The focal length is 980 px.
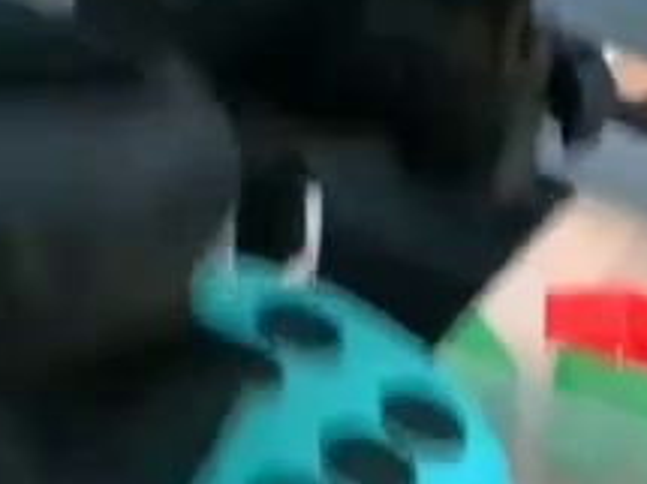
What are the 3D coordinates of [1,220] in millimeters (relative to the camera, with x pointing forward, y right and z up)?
(71, -20, 1)

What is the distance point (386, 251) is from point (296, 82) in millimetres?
76

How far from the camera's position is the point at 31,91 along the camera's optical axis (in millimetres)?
77

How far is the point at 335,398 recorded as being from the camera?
166 mm

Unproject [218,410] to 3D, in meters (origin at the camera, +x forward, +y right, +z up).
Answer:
(0.112, -0.011, -0.019)

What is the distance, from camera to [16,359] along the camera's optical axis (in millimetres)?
78

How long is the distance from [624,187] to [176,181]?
37.2 cm

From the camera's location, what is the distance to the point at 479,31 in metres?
0.132

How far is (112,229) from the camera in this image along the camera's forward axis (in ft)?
0.263

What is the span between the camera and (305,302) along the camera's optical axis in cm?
18.5

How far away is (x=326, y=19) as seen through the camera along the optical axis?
0.129 metres

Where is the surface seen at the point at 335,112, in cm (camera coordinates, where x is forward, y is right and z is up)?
(13.6, 0.2, 1.7)

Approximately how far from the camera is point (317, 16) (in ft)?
0.422

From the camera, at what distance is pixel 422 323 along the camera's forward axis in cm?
20.3

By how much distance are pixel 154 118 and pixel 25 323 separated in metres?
0.019

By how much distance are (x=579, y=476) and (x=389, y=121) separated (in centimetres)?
19.7
